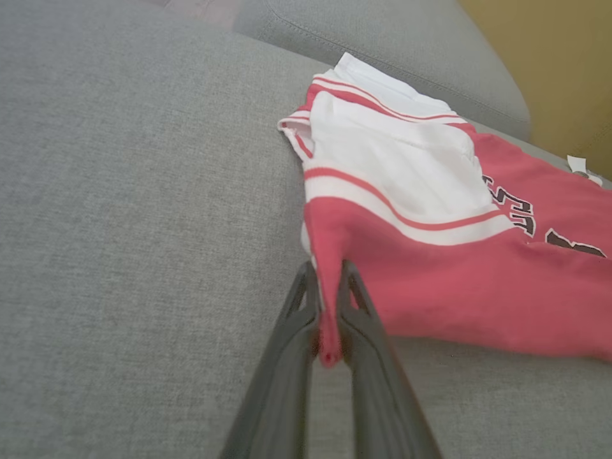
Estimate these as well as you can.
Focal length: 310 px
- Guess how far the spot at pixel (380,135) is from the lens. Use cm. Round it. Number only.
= 22
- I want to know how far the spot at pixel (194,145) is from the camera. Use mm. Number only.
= 184
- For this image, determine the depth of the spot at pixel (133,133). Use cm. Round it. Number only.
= 18
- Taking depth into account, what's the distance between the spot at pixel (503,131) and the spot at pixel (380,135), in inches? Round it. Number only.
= 18
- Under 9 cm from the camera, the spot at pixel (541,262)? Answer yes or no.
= No
